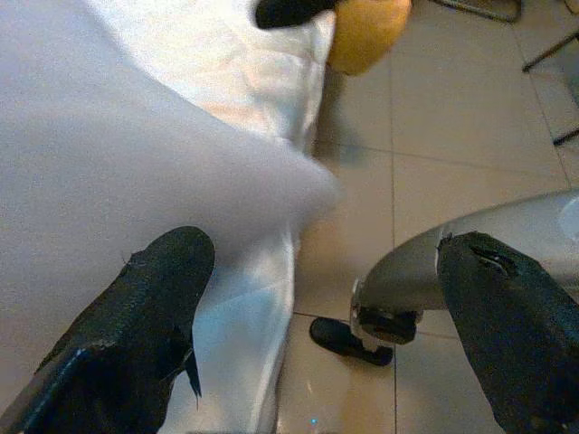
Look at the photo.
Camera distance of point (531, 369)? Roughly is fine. ~7 cm
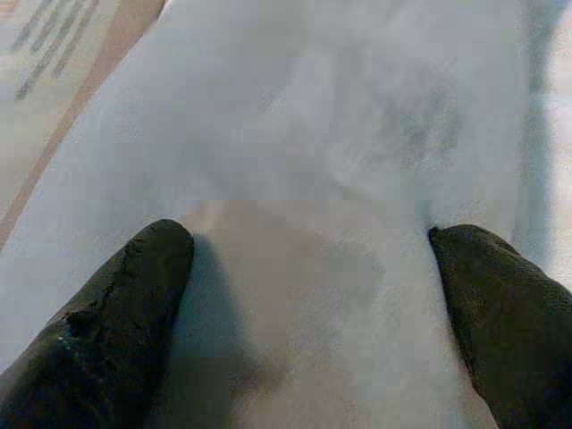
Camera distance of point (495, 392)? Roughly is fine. ~7 cm
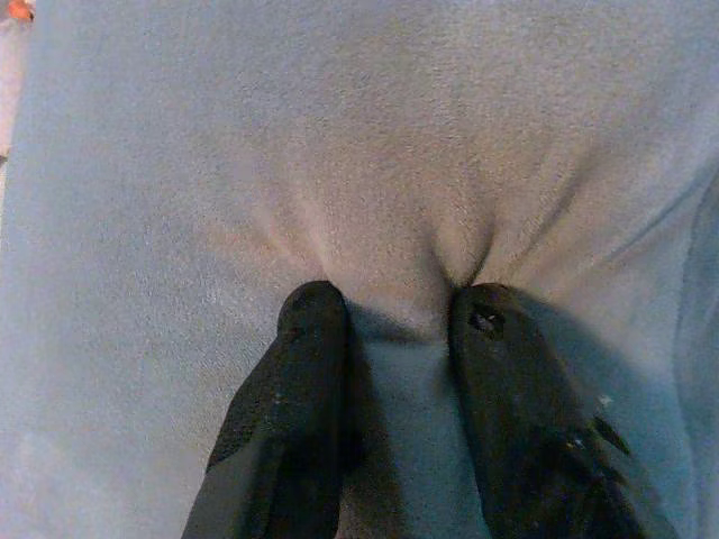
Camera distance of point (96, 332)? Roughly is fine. ~12 cm
